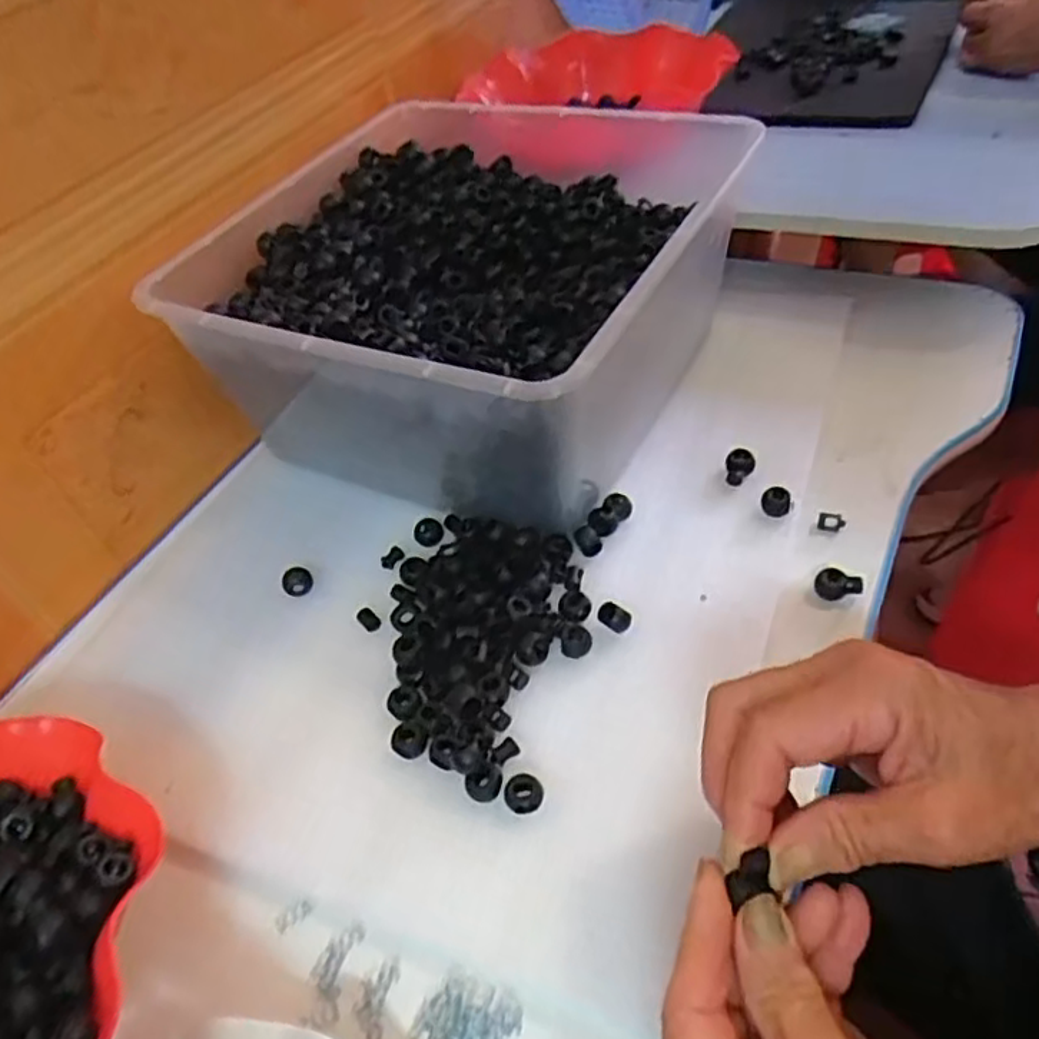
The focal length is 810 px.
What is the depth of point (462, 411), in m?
0.475
